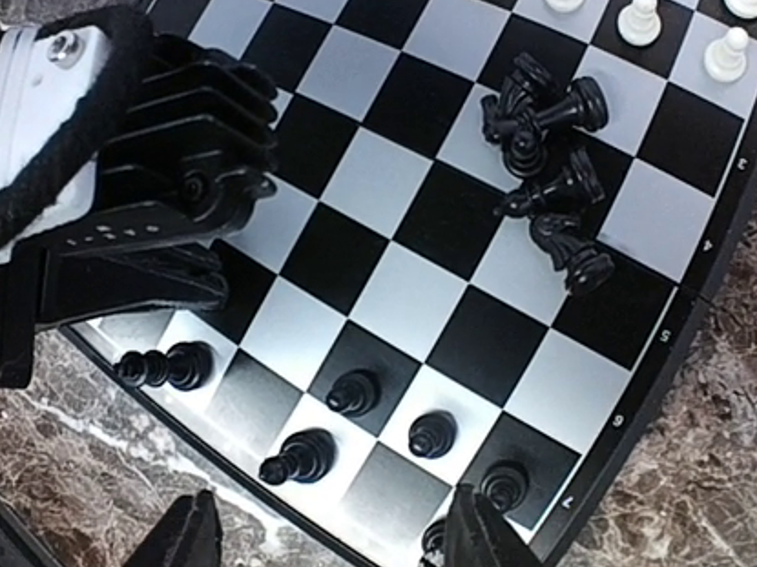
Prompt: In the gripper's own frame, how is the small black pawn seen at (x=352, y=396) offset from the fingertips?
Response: 0.3 inches right; 2.3 inches down; 3.8 inches forward

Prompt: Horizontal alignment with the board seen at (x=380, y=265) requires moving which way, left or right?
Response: right

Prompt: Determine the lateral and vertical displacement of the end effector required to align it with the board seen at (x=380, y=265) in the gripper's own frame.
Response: 0.7 inches right; 1.0 inches down

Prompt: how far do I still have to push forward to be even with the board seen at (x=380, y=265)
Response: ~5.0 inches

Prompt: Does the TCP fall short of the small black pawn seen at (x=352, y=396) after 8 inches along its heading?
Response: no

